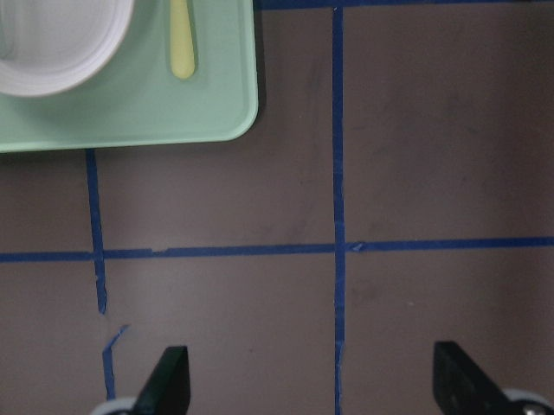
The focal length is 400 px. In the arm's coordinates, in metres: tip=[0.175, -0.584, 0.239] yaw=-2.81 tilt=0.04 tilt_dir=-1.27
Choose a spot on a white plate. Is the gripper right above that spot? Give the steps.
White plate: pixel (61, 41)
Going straight down, the gripper lands at: (292, 250)
Offset right in the image ≈ -0.213 m
Offset up in the image ≈ 0.207 m
Image right, in the arm's axes = (cos(yaw), sin(yaw)) = (cos(-2.81), sin(-2.81)) = (-0.946, -0.326)
Image up, in the arm's axes = (-sin(yaw), cos(yaw)) = (0.326, -0.946)
Move = offset right × image right + offset up × image up = -0.213 × (-0.946, -0.326) + 0.207 × (0.326, -0.946) = (0.269, -0.126) m
New position = tip + move = (0.175, -0.584) + (0.269, -0.126) = (0.444, -0.710) m
Length of the move = √(0.269² + (-0.126)²) = 0.297 m
Lined up (within 0.02 m)? 0.297 ≥ 0.02, so no
